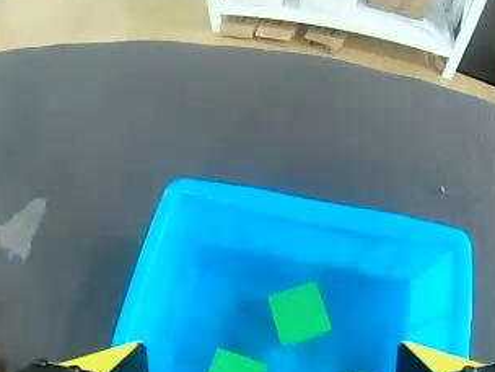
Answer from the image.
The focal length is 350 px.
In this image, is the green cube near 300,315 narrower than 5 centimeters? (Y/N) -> Y
